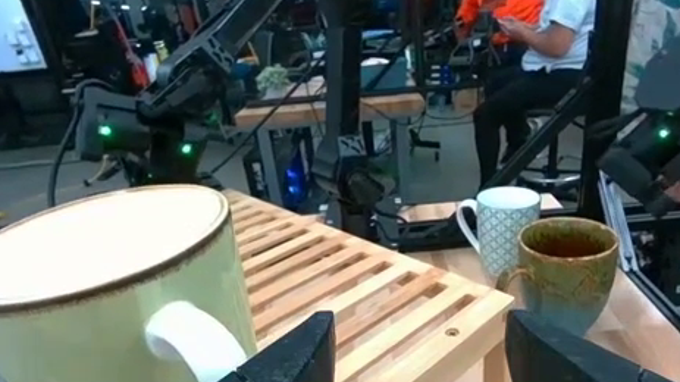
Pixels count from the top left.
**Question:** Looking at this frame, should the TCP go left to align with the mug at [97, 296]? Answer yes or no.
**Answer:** Yes.

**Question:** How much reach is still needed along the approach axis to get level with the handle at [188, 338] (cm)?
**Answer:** 2.4 centimetres.

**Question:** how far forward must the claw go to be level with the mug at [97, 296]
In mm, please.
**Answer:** 32 millimetres.

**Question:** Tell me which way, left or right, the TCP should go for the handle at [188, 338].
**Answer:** Left.

